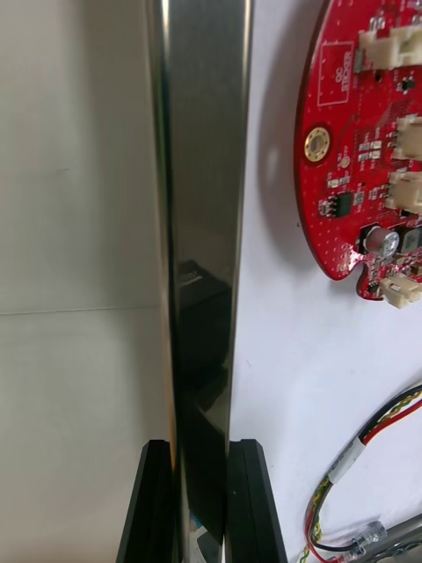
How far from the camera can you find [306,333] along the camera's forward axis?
141mm

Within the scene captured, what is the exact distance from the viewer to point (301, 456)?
0.596ft

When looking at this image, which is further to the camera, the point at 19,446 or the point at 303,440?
the point at 303,440

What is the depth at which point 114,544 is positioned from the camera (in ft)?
0.585

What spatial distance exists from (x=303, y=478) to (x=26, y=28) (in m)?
0.225

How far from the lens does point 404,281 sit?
123 mm

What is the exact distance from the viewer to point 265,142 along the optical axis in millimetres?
101

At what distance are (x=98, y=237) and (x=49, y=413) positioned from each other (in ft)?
0.241

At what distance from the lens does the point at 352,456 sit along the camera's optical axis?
187 millimetres

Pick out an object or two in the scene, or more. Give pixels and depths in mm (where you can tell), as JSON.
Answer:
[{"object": "metal tray", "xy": [197, 176]}, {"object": "round red circuit board", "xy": [369, 158], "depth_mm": 100}]

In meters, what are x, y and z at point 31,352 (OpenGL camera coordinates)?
(-0.057, -0.024, -0.115)

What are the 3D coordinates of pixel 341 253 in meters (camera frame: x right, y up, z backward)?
(0.045, 0.009, -0.112)

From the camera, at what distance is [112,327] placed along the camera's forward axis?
0.386 ft

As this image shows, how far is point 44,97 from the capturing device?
8.3 cm

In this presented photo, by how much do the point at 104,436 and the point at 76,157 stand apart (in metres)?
0.109

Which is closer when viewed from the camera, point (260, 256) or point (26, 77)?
point (26, 77)

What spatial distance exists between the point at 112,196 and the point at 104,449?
0.107 metres

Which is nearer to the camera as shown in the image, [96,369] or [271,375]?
[96,369]
